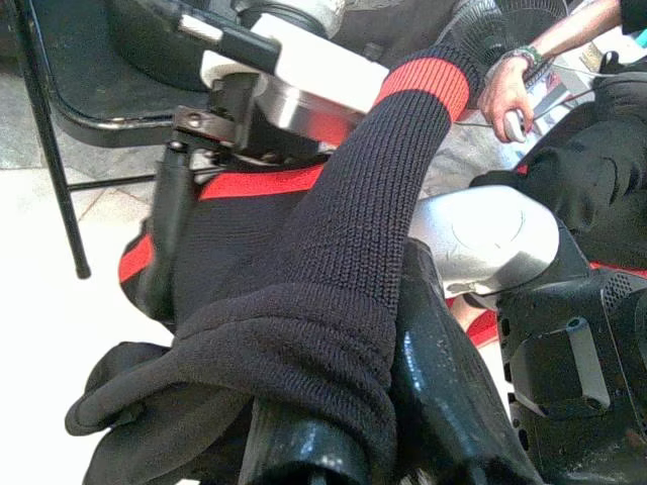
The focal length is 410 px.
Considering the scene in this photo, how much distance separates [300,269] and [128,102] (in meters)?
0.56

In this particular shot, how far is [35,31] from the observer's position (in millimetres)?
508

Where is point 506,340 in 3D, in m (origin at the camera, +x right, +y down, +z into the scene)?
(0.138, 0.070, 0.302)

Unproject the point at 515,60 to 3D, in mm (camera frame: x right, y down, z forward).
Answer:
(378, -371, 787)

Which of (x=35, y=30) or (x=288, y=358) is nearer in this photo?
(x=288, y=358)

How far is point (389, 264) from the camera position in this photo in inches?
2.56

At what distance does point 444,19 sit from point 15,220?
118.3cm

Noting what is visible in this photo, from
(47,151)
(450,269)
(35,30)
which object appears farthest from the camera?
(47,151)

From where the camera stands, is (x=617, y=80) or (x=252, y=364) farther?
(x=617, y=80)

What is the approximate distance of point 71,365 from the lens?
709 mm

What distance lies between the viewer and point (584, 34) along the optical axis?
2.631 ft

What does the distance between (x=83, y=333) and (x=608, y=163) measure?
0.98 metres

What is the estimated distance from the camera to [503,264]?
0.31m

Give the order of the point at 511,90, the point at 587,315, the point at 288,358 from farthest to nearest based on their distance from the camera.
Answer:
1. the point at 511,90
2. the point at 587,315
3. the point at 288,358

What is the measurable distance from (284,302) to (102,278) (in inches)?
33.35

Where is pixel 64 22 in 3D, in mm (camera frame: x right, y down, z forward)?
(-346, -300, 530)

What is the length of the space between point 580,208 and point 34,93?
2.841 ft

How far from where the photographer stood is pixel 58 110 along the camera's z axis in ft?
1.59

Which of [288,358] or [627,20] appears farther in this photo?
[627,20]

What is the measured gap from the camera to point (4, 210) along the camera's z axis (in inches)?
30.58

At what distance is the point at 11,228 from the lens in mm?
768

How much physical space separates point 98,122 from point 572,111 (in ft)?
3.16

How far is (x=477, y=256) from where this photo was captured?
0.31 metres
